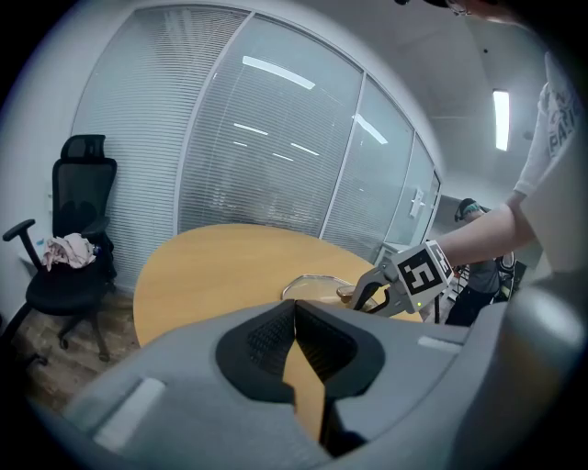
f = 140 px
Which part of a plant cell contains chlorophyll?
The chloroplast

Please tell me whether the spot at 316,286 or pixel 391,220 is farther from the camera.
pixel 391,220

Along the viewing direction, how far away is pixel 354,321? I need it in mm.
69

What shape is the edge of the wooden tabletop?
Rounded

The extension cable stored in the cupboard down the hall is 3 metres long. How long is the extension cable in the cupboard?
The extension cable is 3 metres long.

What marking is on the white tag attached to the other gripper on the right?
A black-and-white square marker

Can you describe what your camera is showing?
An office-like room with a light wooden table, where a person's arm is by a second gripper near a round clear object, with a black chair and glass partitions with blinds behind.

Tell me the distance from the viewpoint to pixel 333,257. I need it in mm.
700

